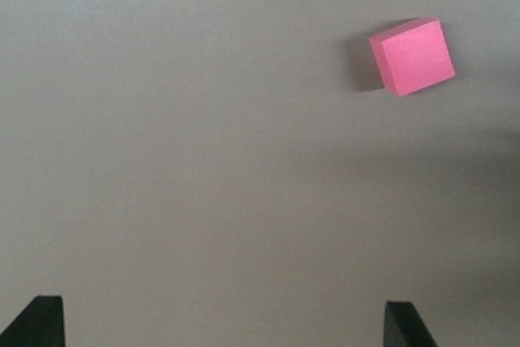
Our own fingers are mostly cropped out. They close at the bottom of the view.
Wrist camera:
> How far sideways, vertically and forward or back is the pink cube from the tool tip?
Right: 16.1 cm, up: 9.7 cm, forward: 37.8 cm
